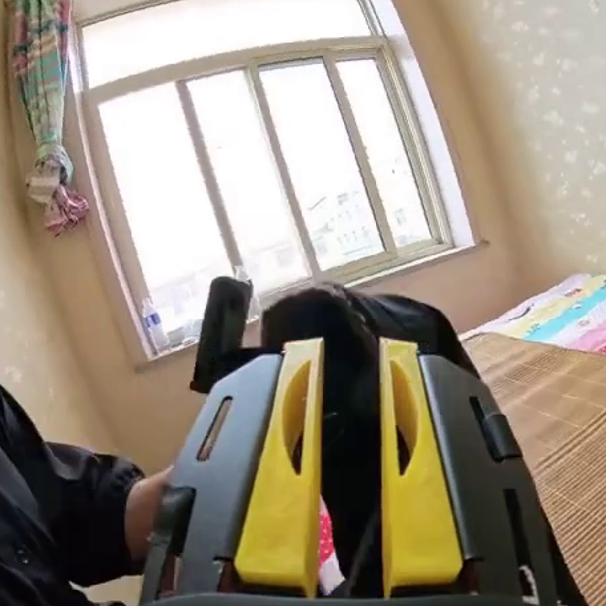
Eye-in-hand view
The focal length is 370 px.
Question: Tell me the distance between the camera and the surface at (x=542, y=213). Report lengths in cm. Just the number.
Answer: 170

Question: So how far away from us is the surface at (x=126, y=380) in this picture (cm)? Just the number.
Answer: 160

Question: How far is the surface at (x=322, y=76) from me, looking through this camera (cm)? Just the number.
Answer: 198

